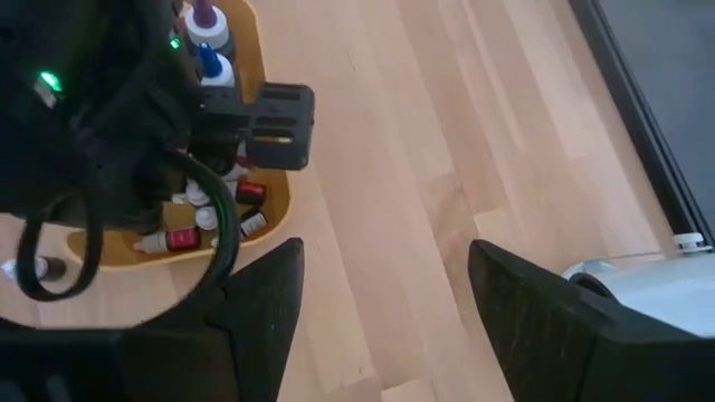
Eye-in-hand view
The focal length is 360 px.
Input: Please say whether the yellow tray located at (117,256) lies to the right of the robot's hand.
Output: No.
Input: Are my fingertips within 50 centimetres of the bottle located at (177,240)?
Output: Yes.
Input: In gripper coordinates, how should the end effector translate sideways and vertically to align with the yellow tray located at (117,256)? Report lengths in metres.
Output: 0.183 metres left; 0.072 metres down.
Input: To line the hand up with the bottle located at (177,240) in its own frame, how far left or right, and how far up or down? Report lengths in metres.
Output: 0.154 metres left; 0.075 metres down.
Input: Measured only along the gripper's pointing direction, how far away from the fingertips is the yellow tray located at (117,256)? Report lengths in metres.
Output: 0.131 metres.
